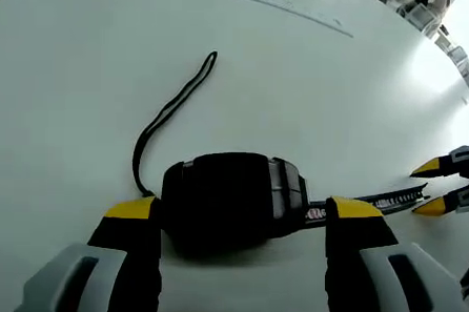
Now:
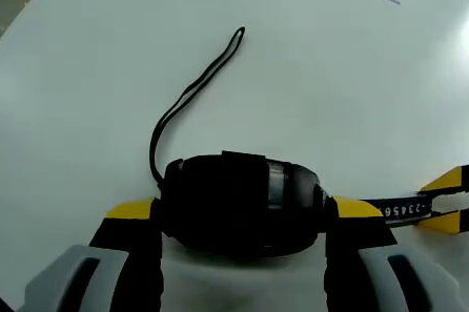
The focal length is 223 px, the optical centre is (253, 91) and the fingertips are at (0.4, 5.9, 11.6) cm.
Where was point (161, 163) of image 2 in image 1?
[144, 174]
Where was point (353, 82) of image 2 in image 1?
[313, 105]
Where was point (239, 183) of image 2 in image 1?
[241, 179]
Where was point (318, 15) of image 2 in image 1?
[280, 45]
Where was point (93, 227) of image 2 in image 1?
[81, 231]
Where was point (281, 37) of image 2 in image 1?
[248, 63]
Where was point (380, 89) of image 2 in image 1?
[336, 112]
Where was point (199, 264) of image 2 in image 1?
[191, 265]
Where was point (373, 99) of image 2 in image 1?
[331, 120]
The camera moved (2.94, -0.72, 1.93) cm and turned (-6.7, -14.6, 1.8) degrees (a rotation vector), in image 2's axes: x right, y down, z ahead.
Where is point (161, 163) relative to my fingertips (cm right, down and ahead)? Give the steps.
In image 1: (144, 174)
Lens distortion: too large to triangulate
Depth by eye: about 16.1 cm
Right of the camera: about -7.3 cm
Down from the camera: about 5.7 cm
Offset = (right, down, depth) - fingertips = (-7.3, 5.7, 16.1) - (0.4, 5.9, 11.6) = (-7.7, -0.2, 4.5) cm
Is that point where the fingertips would close? no
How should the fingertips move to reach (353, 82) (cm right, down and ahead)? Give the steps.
In image 1: (313, 105)
Lens distortion: too large to triangulate
Depth by eye: about 22.1 cm
Right of the camera: about 10.8 cm
Down from the camera: about -1.0 cm
Offset = (right, down, depth) - fingertips = (10.8, -1.0, 22.1) - (0.4, 5.9, 11.6) = (10.4, -6.9, 10.5) cm
Is that point where the fingertips would close? no
